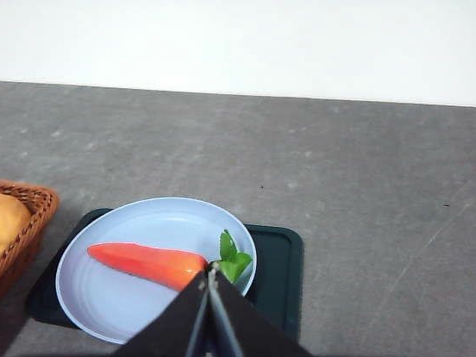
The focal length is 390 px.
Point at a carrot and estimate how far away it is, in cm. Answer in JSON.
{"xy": [170, 267], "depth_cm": 36.9}
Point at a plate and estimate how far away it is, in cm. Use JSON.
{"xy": [109, 302], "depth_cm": 38.4}
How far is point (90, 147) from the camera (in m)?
0.64
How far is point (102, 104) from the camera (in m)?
0.76
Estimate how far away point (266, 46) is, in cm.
69.8
